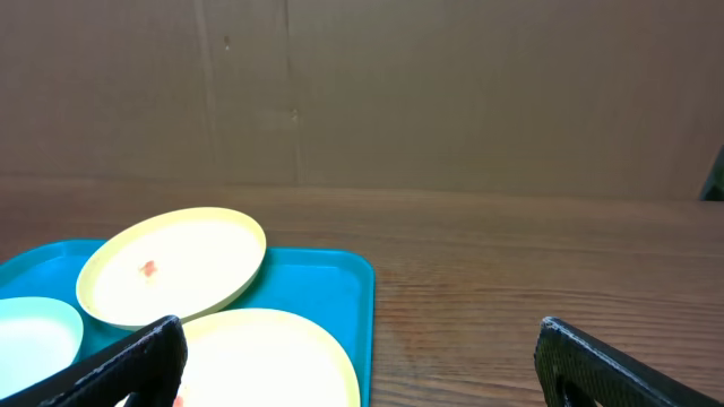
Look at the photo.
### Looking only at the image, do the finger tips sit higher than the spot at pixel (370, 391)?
Yes.

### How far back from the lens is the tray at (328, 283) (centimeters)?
40.0 centimetres.

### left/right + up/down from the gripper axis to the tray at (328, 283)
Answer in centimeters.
Left 3.4 centimetres, down 17.5 centimetres.

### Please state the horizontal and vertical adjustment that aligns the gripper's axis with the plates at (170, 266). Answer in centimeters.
Left 21.5 centimetres, down 16.6 centimetres.

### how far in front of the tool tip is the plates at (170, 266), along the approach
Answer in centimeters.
27.2 centimetres.

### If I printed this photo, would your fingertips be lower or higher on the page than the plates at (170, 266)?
Lower.

